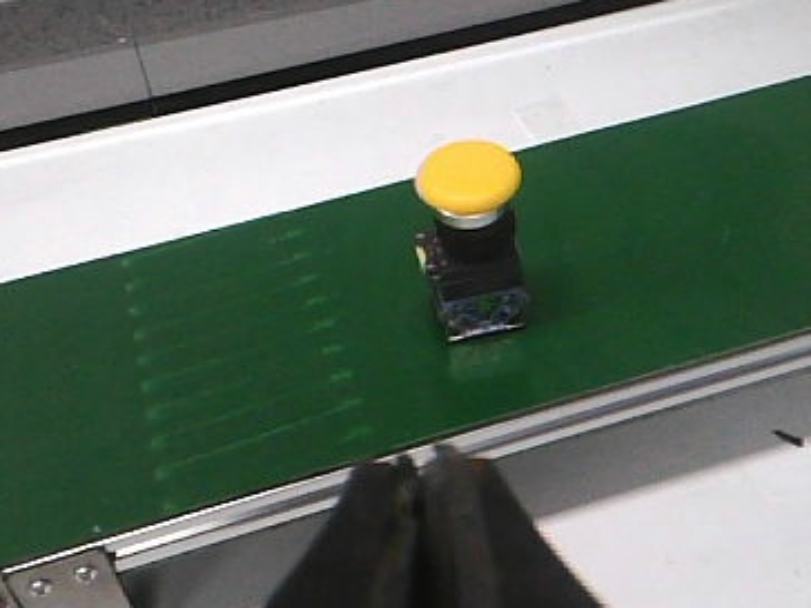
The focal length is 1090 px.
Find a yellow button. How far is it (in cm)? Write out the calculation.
Position in the image: (466, 174)
Endpoints: (417, 178), (520, 178)
Span in the image = 520 - 417 = 103 px
Actual span: about 3.7 cm
Distance = focal length * actual span / span in the image = 1090 * 3.7 / 103 = 39.2 cm
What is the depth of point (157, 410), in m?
0.421
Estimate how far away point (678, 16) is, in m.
0.716
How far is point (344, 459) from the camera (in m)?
0.396
